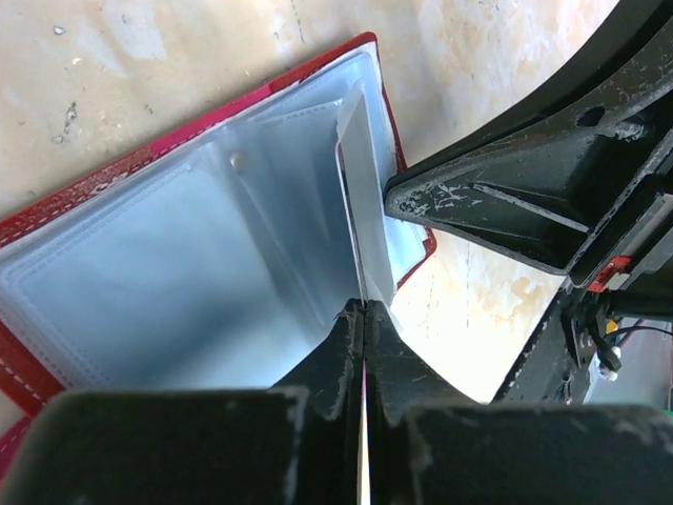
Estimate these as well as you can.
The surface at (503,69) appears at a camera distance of 0.273 metres.
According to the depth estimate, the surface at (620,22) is 0.151 metres from the camera.
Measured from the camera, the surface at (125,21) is 0.124 metres away.
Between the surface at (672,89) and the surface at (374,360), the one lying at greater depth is the surface at (672,89).
